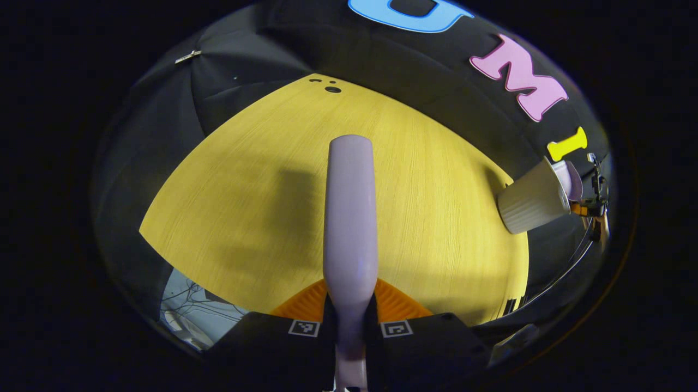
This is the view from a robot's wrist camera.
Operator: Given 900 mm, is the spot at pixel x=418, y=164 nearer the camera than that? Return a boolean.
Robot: True
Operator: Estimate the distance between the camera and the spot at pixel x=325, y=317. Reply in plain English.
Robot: I'd estimate 79 mm.
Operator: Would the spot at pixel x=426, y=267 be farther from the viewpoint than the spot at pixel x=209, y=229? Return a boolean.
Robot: True
